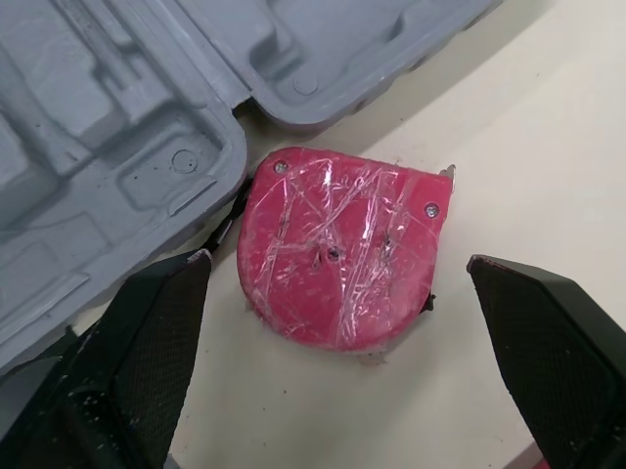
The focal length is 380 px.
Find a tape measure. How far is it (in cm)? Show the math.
Location: (342, 249)
Edge pixels: (237, 238), (434, 263)
Size in the image = √((434 - 237)² + (263 - 238)²) = 199 px
Actual size ≈ 5.7 cm
Depth = focal length × actual size / size in the image = 380 × 5.7 / 199 = 10.9 cm
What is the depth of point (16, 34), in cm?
11.2
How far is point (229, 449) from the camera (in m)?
0.115
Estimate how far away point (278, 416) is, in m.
0.117
